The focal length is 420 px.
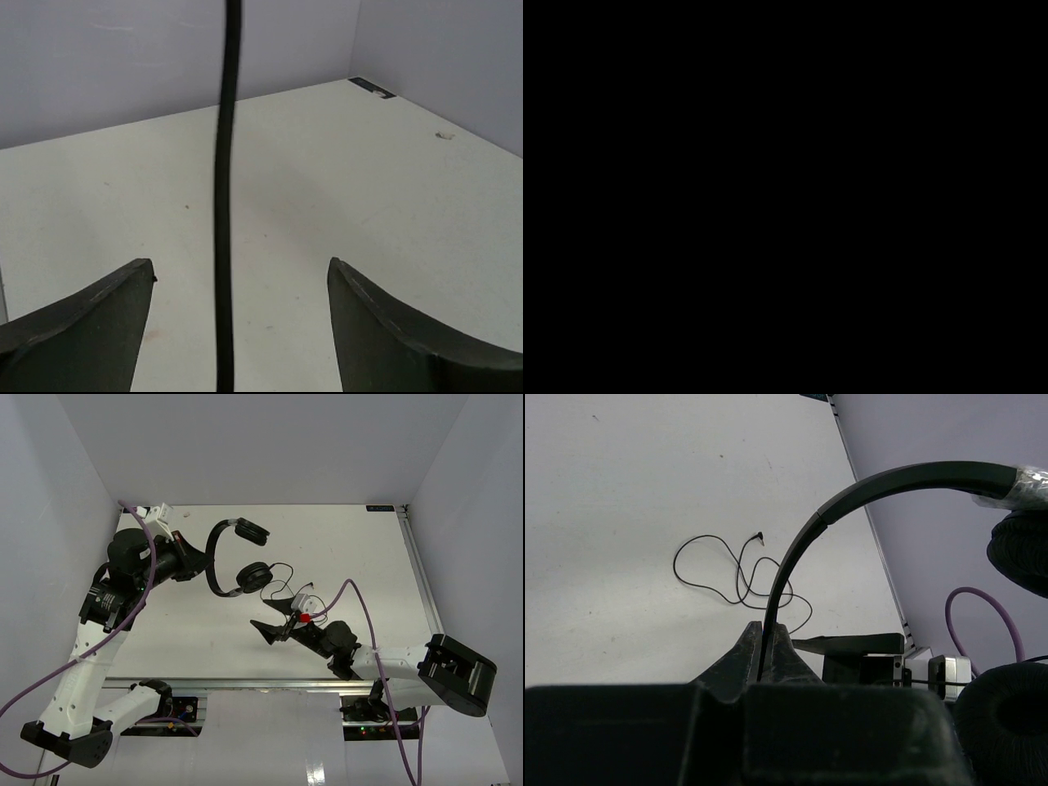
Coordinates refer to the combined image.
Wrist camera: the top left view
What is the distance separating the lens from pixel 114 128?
67.4 cm

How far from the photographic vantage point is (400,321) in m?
0.090

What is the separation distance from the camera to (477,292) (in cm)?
41.8

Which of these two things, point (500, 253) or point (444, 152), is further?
point (444, 152)

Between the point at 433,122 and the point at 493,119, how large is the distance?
0.092m

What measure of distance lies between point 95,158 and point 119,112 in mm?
134

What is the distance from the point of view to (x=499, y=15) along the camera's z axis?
62.9 centimetres

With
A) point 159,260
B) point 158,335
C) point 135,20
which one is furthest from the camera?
point 135,20

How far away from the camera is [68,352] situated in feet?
0.269

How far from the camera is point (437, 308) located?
39.9 cm

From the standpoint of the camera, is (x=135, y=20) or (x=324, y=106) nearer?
(x=135, y=20)

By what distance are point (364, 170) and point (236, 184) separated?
0.183 m

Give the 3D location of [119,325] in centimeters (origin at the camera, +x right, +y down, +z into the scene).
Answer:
(-3.9, 3.5, 11.2)

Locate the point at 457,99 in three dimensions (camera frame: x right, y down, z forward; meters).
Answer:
(0.329, -0.161, 0.721)

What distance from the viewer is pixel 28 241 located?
45.4 centimetres

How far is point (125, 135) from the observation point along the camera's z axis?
65.9 centimetres

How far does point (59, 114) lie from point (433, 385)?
0.700m

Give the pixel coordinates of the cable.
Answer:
(227, 175)
